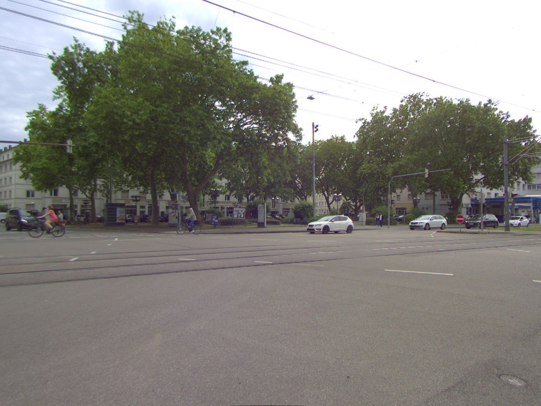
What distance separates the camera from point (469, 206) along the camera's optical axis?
75171 millimetres

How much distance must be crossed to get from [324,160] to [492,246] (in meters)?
63.8

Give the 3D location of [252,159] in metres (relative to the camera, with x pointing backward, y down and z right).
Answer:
(-38.70, -4.81, -2.12)

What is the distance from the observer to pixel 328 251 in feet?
35.7

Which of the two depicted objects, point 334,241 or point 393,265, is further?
point 334,241

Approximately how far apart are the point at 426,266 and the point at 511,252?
5.09 m

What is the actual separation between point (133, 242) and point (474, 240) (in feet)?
49.9

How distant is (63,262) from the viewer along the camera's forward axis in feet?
28.0

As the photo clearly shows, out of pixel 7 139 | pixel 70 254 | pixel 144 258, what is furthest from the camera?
pixel 7 139

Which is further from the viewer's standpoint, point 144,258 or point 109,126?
point 109,126

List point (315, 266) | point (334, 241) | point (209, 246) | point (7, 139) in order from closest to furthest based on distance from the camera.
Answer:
point (315, 266)
point (209, 246)
point (334, 241)
point (7, 139)

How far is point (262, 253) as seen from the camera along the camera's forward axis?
10.4 m

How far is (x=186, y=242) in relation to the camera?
1415 centimetres

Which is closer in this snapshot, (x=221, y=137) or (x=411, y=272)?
(x=411, y=272)

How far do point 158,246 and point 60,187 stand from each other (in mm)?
69251

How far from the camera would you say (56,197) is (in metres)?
68.8

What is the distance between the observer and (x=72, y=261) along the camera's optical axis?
8584 mm

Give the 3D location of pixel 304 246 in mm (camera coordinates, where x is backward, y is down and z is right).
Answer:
(-12254, 1556, 1263)

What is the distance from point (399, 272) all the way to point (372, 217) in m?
37.0

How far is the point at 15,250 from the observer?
35.5 ft

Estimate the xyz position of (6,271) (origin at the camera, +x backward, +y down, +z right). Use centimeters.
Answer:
(-735, 145, -585)

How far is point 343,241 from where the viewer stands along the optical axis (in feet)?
48.4

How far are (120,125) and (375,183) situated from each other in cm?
4866
